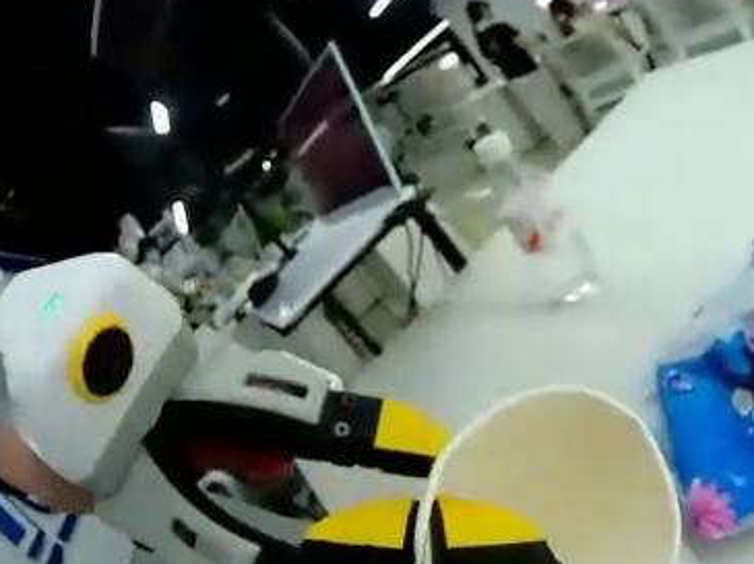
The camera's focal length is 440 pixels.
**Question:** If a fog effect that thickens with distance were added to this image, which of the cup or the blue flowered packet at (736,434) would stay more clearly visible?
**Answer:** the cup

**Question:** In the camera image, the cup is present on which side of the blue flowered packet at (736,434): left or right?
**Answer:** left

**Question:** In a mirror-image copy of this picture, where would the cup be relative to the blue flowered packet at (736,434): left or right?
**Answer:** right

